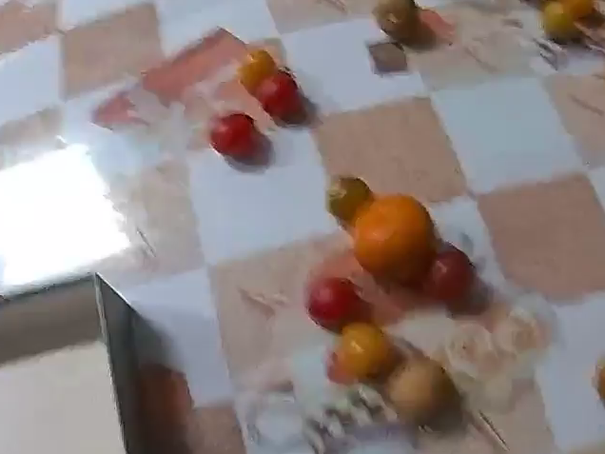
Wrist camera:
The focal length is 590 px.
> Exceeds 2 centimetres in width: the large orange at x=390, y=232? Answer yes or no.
yes
